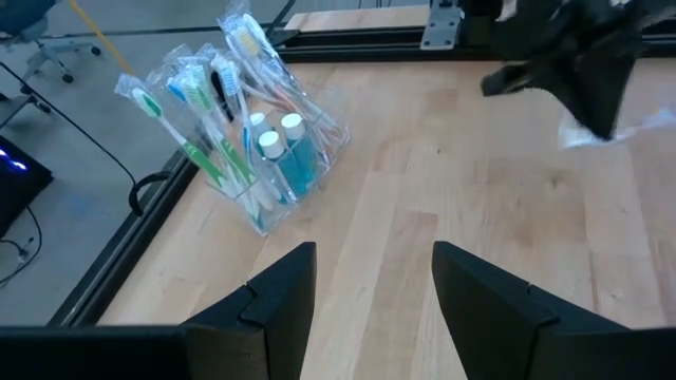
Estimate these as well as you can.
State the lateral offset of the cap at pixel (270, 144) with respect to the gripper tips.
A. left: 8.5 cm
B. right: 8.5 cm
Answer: A
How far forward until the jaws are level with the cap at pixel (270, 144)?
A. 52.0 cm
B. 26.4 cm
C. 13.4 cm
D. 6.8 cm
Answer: B
